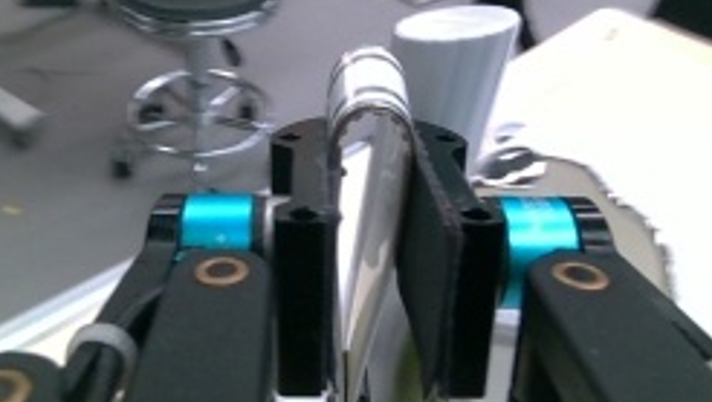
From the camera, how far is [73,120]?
1496mm

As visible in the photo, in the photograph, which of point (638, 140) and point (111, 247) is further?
point (111, 247)

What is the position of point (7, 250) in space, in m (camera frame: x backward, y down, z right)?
(-1.182, 0.097, -0.682)

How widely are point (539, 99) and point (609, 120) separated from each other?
6.3 centimetres

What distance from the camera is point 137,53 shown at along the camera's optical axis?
175.0 centimetres

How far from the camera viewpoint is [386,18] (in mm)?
2074

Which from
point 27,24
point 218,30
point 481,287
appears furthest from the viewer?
point 27,24

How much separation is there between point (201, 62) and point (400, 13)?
3.449 ft

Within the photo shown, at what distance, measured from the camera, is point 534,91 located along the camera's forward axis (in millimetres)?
614

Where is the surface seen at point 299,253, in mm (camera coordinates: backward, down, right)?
(-80, 6, -7)

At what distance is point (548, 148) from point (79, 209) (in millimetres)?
1058

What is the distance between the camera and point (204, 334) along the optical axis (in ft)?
0.199

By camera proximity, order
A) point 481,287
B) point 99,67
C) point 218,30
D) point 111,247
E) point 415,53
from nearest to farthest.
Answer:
point 481,287 → point 415,53 → point 218,30 → point 111,247 → point 99,67

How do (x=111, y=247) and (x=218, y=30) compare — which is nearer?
(x=218, y=30)

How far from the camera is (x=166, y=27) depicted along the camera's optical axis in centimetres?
105.5

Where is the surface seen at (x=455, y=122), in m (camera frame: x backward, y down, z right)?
(-0.089, -0.011, 0.014)

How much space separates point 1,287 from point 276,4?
0.733m

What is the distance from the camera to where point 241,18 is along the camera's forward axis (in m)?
1.088

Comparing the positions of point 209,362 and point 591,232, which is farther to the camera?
point 591,232

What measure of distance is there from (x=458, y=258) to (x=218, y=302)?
30 millimetres

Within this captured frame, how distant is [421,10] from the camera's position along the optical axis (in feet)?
7.038

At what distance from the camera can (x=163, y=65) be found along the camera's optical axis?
67.80 inches

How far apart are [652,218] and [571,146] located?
8.9 centimetres
